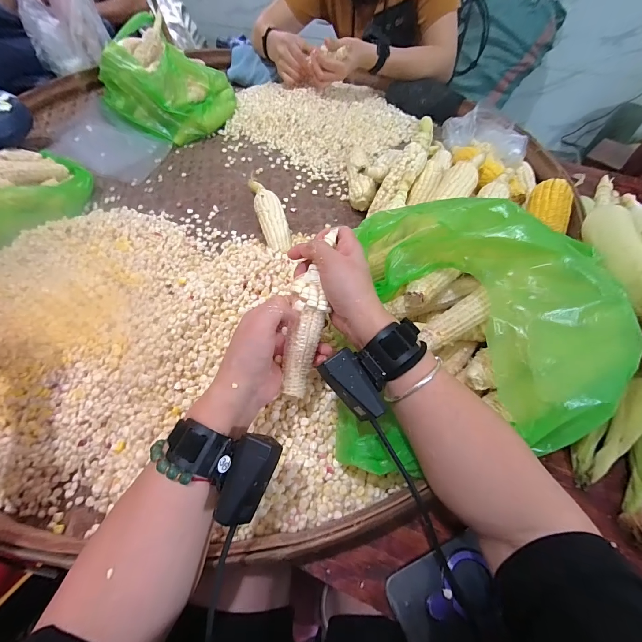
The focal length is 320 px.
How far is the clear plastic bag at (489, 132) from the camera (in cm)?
65.3
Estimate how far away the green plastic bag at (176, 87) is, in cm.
77.6
